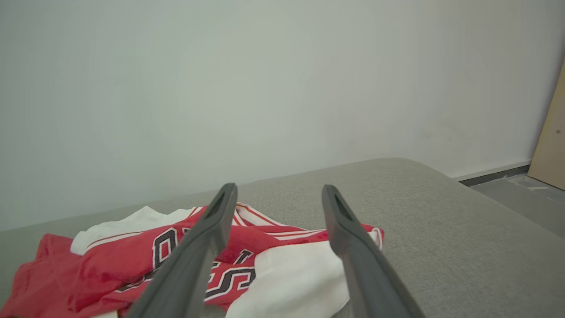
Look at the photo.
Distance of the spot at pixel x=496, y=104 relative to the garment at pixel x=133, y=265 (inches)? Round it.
The direct distance between the garment at pixel x=133, y=265 and the spot at pixel x=496, y=104 works out to 40 in.

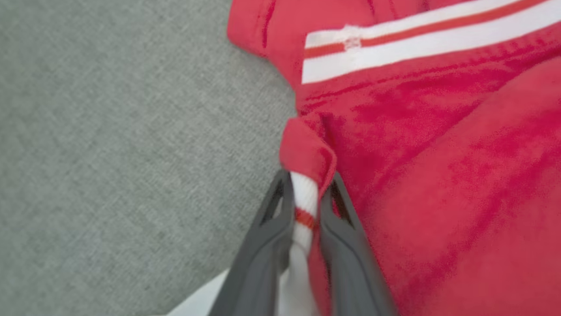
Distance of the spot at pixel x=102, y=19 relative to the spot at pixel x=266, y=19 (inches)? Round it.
The direct distance between the spot at pixel x=266, y=19 and the spot at pixel x=102, y=19 works out to 3 in.

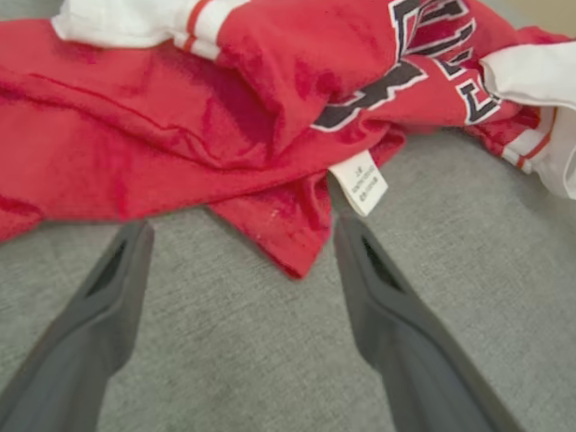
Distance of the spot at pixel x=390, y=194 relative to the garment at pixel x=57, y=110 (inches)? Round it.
The direct distance between the garment at pixel x=57, y=110 and the spot at pixel x=390, y=194 works out to 6 in.

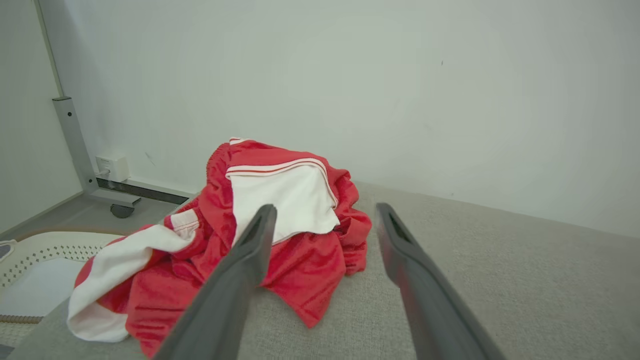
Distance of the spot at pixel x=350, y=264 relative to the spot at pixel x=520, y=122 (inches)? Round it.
The direct distance between the spot at pixel x=520, y=122 and the spot at pixel x=350, y=264 works out to 24 in.

